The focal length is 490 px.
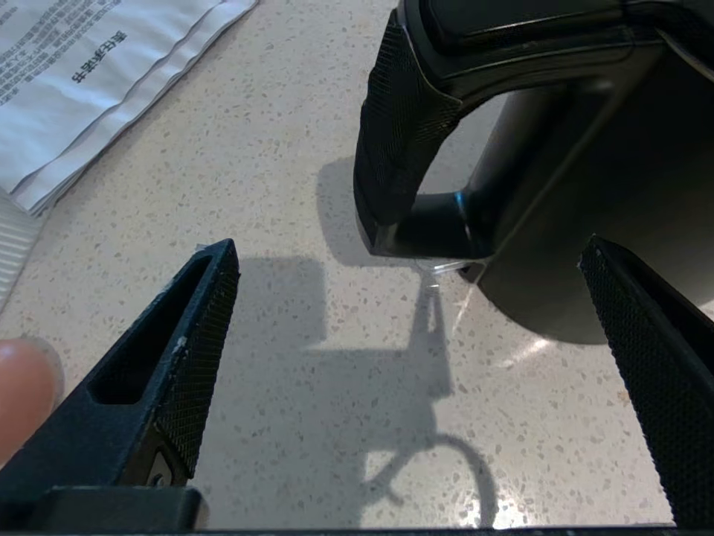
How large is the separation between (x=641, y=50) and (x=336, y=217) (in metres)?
0.199

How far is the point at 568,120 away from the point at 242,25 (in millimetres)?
272

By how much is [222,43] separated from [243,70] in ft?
0.091

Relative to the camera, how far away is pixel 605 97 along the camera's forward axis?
0.387ft

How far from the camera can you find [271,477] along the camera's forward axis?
24.3cm

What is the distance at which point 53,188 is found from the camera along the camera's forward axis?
288 mm

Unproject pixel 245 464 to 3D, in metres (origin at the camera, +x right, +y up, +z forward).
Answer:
(-0.057, -0.101, 0.246)

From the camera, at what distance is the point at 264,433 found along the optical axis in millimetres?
250

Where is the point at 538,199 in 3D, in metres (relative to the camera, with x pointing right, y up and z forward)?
(0.064, 0.024, 0.167)

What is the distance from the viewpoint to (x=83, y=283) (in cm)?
28.2

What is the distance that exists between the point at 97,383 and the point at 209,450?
0.607 ft

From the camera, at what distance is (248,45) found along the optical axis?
1.070ft

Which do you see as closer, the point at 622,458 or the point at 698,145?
the point at 698,145

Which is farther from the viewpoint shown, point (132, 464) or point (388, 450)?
point (388, 450)

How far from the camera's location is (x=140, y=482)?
0.071 meters

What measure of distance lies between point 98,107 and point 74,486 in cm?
30.7

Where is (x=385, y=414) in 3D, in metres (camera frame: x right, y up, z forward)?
(0.015, -0.076, 0.249)

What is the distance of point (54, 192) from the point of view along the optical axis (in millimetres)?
290

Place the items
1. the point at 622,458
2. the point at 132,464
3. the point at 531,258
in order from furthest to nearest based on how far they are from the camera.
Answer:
the point at 622,458 → the point at 531,258 → the point at 132,464

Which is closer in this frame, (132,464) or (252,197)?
(132,464)

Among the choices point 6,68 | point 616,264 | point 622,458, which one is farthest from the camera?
point 6,68

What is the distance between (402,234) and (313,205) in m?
0.096

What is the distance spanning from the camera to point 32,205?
0.936ft
